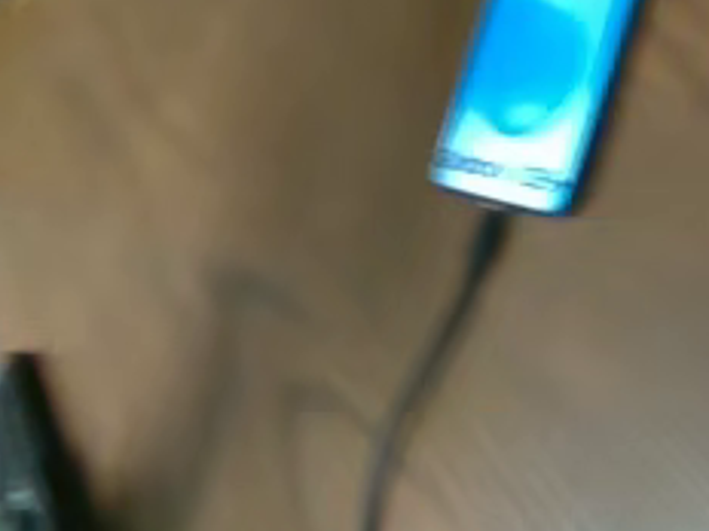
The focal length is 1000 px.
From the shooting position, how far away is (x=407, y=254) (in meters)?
0.44

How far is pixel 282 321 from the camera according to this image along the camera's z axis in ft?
1.63

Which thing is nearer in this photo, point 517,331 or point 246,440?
point 517,331

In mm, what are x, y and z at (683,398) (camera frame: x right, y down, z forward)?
(106, 42, 331)

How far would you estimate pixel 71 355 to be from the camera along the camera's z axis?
25.89 inches

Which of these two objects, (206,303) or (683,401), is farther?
(206,303)

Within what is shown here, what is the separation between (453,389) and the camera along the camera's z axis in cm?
40.5

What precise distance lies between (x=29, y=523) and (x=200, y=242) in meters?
0.19

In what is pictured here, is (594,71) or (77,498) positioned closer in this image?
(594,71)

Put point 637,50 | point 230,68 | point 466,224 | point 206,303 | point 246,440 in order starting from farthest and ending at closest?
point 230,68 > point 206,303 > point 246,440 > point 466,224 > point 637,50

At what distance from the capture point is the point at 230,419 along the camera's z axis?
20.13 inches

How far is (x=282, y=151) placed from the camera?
1.732 ft

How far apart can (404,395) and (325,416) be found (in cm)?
5.0

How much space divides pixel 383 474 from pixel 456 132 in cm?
14.7

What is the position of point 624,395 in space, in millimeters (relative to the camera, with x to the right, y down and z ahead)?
(92, 44, 348)

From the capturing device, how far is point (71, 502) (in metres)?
0.59

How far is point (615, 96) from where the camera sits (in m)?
0.38

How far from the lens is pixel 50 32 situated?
823 millimetres

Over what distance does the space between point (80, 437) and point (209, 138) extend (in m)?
0.20

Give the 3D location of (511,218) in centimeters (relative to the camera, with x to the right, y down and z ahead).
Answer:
(6.3, -2.0, 40.1)

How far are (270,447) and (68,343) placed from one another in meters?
0.24

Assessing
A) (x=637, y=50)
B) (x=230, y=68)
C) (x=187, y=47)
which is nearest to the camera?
(x=637, y=50)

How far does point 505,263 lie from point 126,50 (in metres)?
0.41
